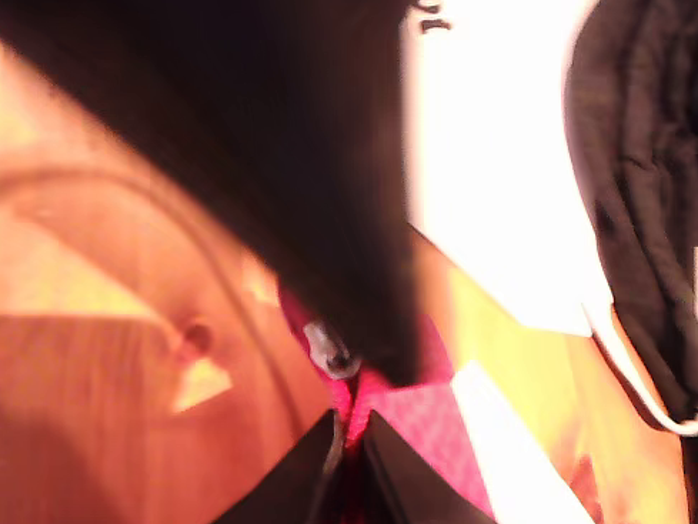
the spot at pixel x=531, y=200 or the red zipper strip at x=363, y=419 farther away	spot at pixel x=531, y=200
distance from camera to the spot at pixel x=100, y=176 (cm)	24.5
the spot at pixel x=176, y=437 camera depth (cm)	22.2
